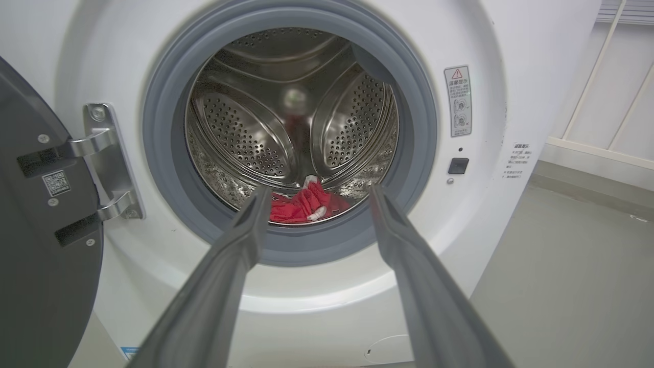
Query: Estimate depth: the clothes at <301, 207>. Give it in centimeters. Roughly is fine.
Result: 48 centimetres
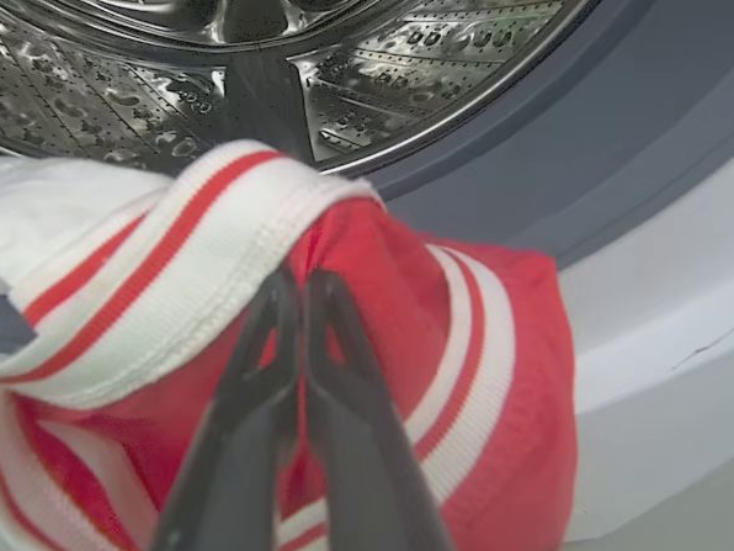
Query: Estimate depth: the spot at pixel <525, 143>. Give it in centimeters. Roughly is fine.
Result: 22 centimetres
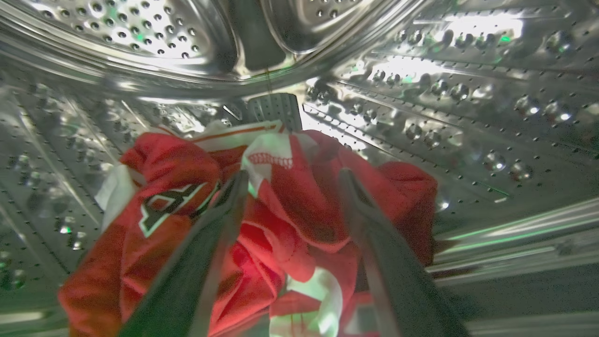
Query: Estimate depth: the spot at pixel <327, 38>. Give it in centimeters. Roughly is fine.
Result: 29 centimetres
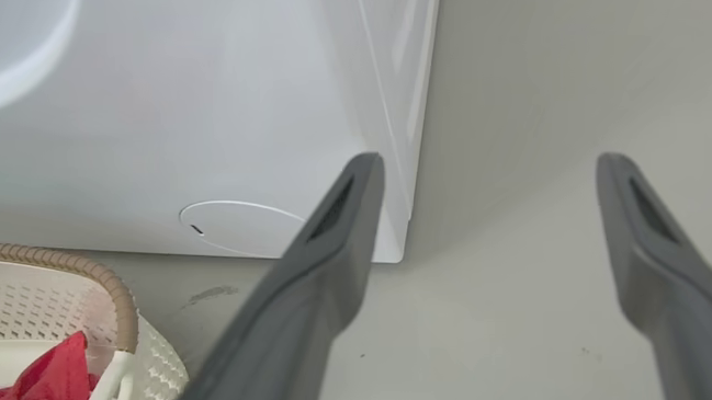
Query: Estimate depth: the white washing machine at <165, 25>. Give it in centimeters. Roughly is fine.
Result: 28 centimetres
